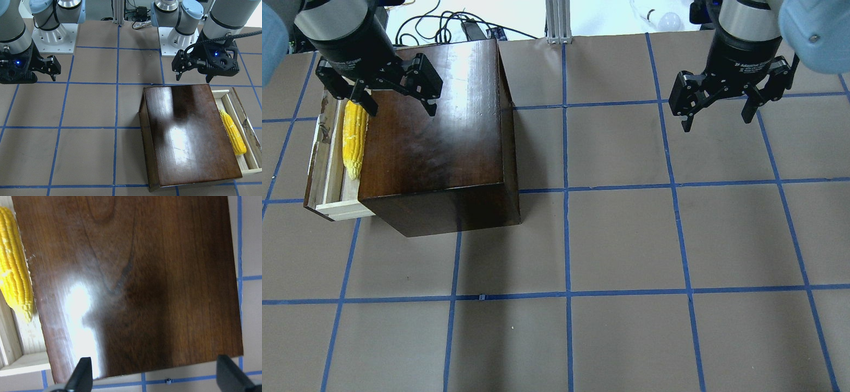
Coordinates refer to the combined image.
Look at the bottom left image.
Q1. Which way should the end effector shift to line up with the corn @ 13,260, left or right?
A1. left

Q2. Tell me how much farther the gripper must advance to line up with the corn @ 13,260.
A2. 0.149m

